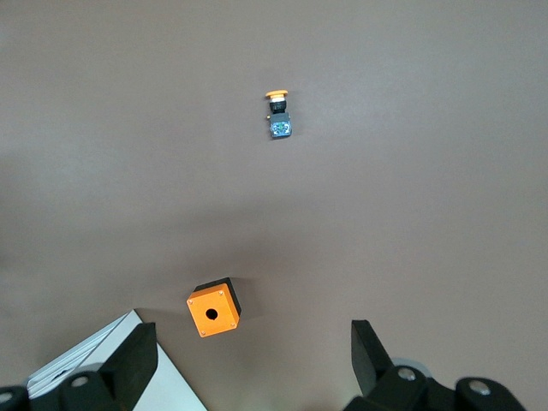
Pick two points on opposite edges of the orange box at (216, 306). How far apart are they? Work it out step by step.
True span ≈ 8.6 cm
Edges: (192, 315), (237, 300)
Span in pixels = sqrt((237 - 192)^2 + (315 - 300)^2) = 47 px
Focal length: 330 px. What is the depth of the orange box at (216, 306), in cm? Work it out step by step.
Depth = focal length * true span / span in pixels = 330 * 8.6 / 47 = 60.4 cm
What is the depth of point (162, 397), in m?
0.600
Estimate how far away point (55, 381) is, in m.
0.508
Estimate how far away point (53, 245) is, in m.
0.652
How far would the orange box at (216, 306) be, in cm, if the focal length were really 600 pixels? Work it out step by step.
Depth = focal length * true span / span in pixels = 600 * 8.6 / 47 = 109.8 cm
